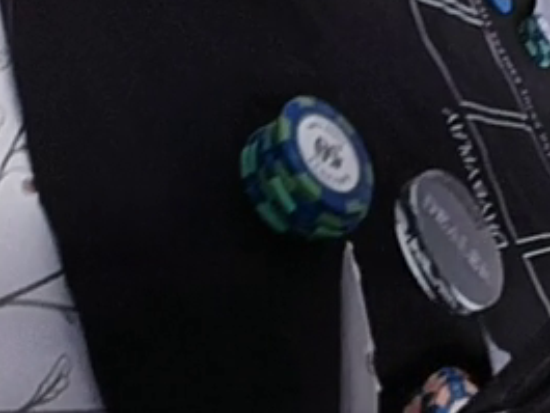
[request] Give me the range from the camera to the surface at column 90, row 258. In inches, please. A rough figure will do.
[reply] 6 in
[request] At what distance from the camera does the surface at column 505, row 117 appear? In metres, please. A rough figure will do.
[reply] 0.39 m
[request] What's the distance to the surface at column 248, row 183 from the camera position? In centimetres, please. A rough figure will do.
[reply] 21 cm
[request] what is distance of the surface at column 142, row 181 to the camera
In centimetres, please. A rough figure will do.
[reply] 18 cm
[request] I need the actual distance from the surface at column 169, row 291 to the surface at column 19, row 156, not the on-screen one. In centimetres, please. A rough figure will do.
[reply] 5 cm
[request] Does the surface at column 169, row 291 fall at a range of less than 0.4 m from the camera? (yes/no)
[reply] yes
